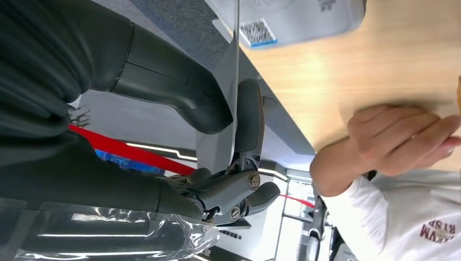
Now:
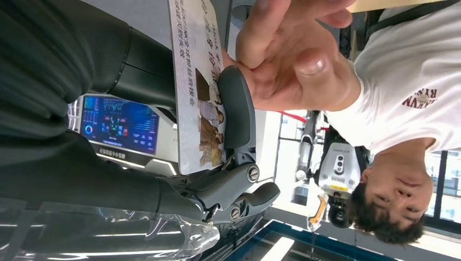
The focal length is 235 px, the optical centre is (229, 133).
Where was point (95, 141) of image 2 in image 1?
hidden
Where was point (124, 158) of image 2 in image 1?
hidden
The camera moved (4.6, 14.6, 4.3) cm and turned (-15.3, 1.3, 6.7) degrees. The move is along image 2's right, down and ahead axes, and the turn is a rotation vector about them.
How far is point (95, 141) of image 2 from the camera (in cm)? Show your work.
Same point in image 1: hidden, so can't triangulate
Depth ≈ 657.4 cm
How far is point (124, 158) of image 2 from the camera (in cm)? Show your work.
Same point in image 1: hidden, so can't triangulate
Depth ≈ 609.6 cm
